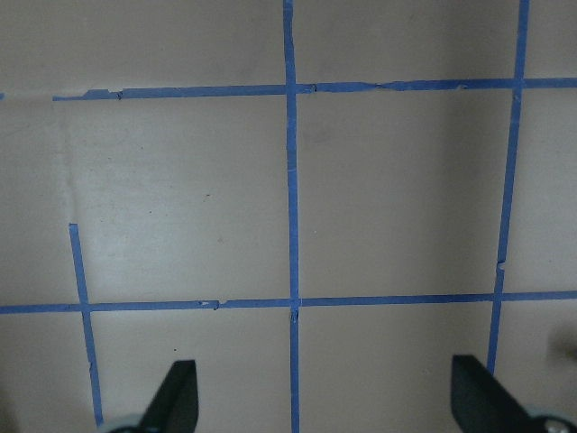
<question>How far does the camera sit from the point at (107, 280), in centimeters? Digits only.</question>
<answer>48.1</answer>
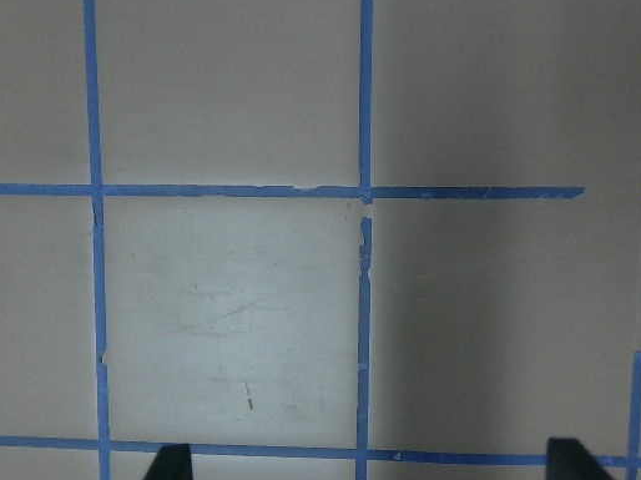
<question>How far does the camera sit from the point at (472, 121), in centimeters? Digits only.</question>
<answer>48.6</answer>
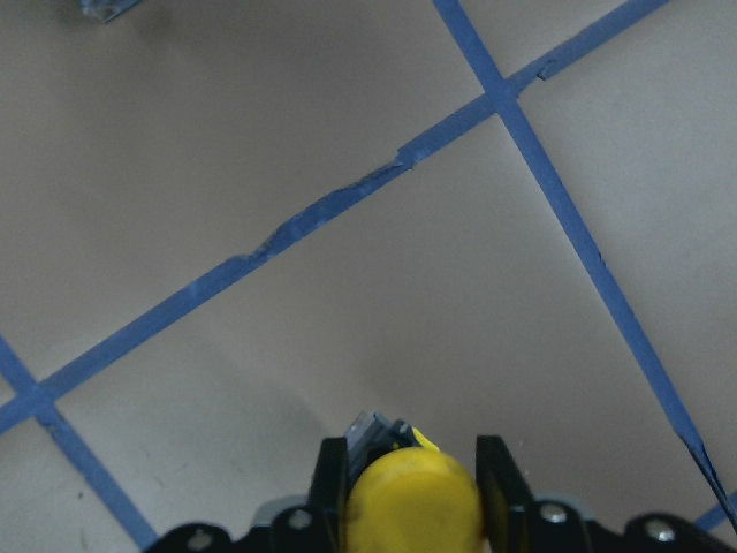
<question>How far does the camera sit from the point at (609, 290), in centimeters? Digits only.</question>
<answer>24.8</answer>
